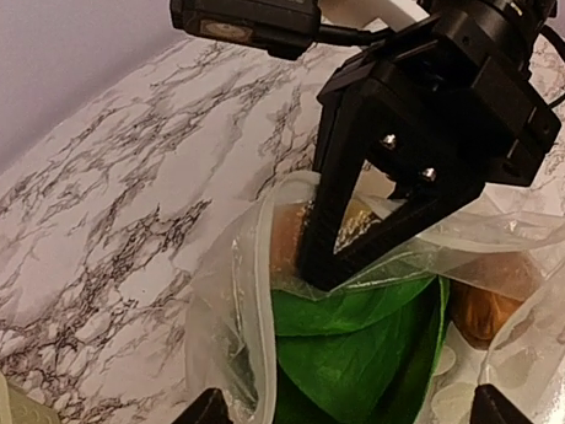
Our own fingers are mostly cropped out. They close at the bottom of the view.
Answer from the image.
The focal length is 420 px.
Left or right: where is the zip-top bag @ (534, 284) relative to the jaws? right
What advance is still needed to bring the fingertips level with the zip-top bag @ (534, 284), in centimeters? 11.5
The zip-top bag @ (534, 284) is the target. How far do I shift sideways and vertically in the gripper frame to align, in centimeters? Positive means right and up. (10.8, -5.1)
